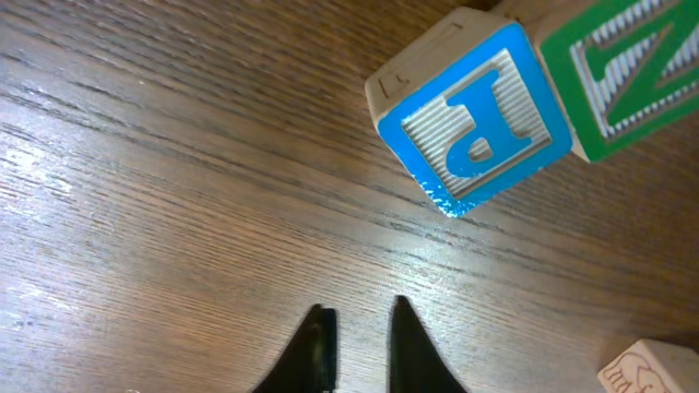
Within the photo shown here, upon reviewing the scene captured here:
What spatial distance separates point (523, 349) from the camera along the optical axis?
0.512 ft

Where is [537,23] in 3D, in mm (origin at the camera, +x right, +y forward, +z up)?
(33, 62, 31)

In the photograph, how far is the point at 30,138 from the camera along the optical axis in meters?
0.10

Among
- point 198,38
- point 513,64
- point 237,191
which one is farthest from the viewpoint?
point 237,191

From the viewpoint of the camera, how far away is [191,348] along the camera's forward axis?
0.15m

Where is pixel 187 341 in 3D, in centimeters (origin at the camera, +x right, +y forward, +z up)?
(-6.8, 14.7, -6.0)

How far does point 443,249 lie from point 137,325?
0.12 m

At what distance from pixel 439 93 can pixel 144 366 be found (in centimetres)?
17.0

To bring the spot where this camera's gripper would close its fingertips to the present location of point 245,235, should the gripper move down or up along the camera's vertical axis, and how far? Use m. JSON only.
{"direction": "up", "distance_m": 0.021}

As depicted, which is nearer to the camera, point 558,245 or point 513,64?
point 513,64

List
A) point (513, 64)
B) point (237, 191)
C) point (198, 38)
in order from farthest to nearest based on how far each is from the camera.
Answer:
point (237, 191)
point (198, 38)
point (513, 64)

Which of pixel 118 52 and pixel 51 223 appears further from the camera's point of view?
pixel 51 223

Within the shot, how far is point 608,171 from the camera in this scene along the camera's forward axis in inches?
4.30

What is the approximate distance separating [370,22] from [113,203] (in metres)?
0.10

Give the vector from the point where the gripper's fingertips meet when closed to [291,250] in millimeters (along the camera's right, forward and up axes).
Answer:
(-19, 27, 15)

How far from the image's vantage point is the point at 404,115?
0.217 ft

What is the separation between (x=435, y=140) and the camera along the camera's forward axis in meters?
0.07

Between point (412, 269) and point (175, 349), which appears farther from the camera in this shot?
point (175, 349)

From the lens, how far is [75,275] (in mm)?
126

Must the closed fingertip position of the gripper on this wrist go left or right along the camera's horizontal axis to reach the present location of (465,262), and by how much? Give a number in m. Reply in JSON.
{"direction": "right", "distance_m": 0.043}

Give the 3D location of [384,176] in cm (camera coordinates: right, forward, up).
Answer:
(1.1, 10.8, 0.6)

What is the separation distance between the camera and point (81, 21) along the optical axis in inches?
3.30

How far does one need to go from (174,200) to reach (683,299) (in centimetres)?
19.5

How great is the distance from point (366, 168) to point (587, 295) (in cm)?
10.5

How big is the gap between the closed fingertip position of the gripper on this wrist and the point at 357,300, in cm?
4.2

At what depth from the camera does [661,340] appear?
15.5cm

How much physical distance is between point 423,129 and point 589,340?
5.76 inches
